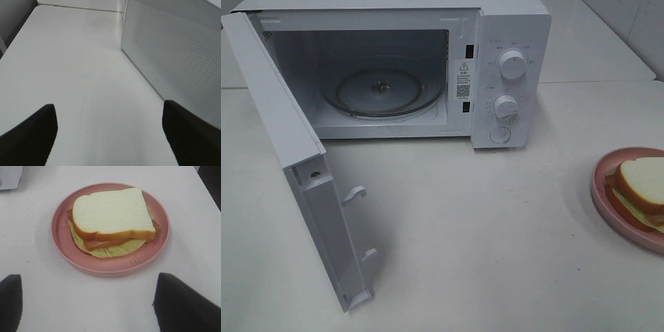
Looking down the gripper's axis, the fingertips are behind the sandwich seen at x=111, y=220 by 10.9 inches.
Relative to the end effector, the sandwich seen at x=111, y=220 falls on the right.
